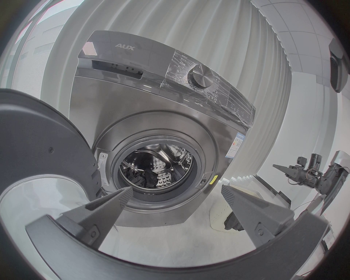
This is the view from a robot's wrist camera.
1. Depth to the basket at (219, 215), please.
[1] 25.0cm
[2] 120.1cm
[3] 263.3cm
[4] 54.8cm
[4] 54.8cm
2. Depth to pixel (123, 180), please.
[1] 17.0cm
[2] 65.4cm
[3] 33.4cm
[3] 33.4cm
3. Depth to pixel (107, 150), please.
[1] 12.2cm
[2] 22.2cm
[2] 22.2cm
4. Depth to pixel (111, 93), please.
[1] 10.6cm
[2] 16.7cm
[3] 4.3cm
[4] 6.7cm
[2] 16.7cm
